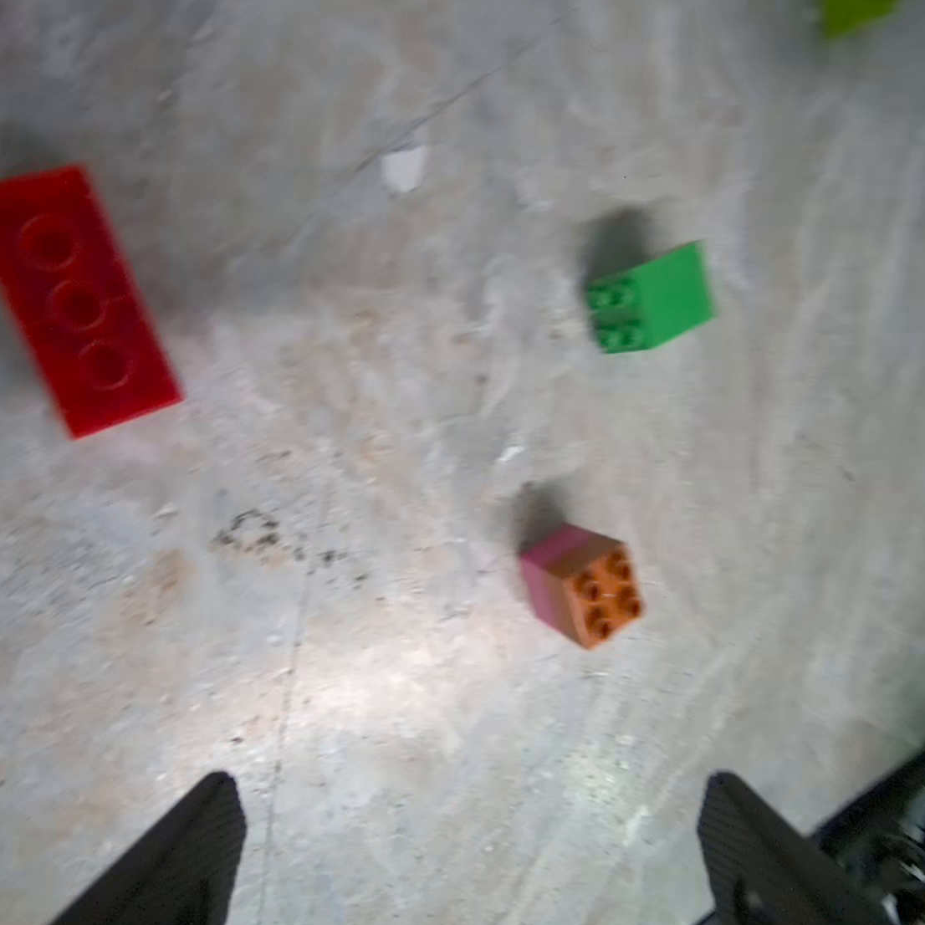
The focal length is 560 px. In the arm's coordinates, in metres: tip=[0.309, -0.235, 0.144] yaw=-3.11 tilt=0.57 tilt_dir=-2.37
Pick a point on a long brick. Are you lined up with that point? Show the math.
Long brick: pixel (68, 298)
Spot straight below the gripper: (321, 576)
Error right in the picture: about -0.071 m
Error up in the picture: about 0.090 m
Picture right, in the arm's axes = (cos(yaw), sin(yaw)) = (cos(-3.11), sin(-3.11)) = (-1.000, -0.032)
Picture up, in the arm's axes = (-sin(yaw), cos(yaw)) = (0.032, -1.000)
Move = error right * picture right + error up * picture up = -0.071 * (-1.000, -0.032) + 0.090 * (0.032, -1.000) = (0.074, -0.088) m
Goal = tip + move = (0.309, -0.235) + (0.074, -0.088) = (0.383, -0.323) m
Length of the move = sqrt(0.074^2 + (-0.088)^2) = 0.115 m
Lined up (within 0.02 m)? 0.115 >= 0.02, so no
